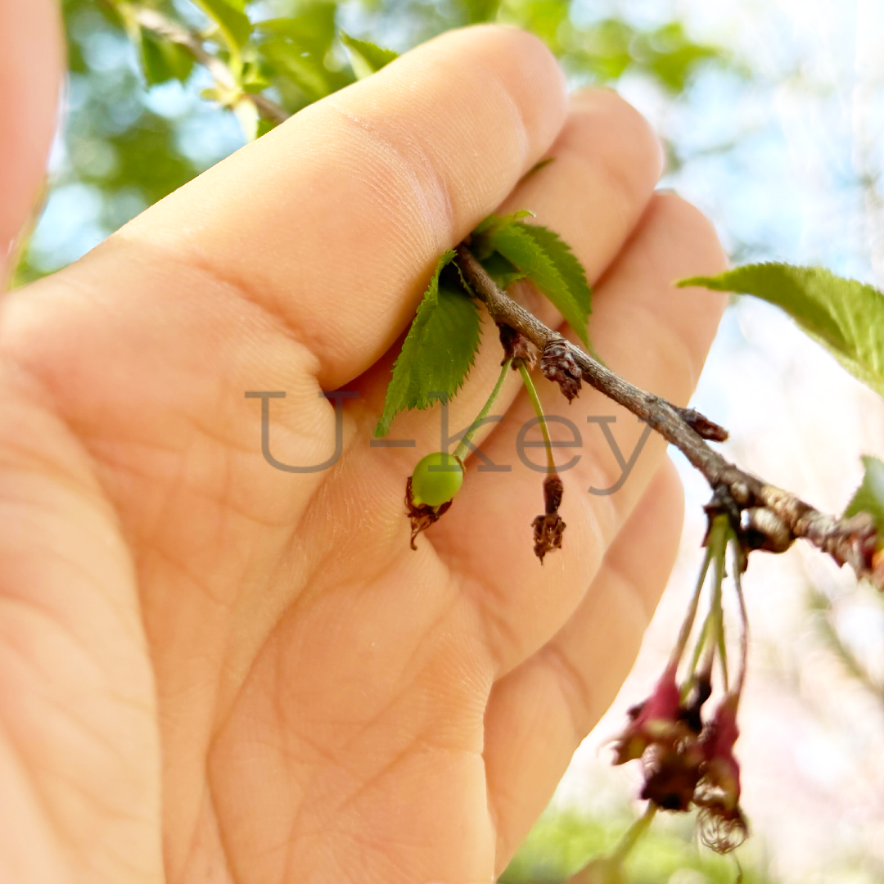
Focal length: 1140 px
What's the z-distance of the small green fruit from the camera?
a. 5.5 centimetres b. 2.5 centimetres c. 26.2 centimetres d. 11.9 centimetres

d.

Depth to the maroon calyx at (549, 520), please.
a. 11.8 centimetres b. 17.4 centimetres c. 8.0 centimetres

a.

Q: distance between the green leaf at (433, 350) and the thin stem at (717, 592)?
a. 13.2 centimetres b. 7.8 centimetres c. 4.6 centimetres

c.

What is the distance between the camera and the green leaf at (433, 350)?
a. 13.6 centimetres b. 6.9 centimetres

a.

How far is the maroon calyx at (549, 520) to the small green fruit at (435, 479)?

1.3 centimetres

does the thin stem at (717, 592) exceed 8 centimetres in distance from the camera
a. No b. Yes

b.

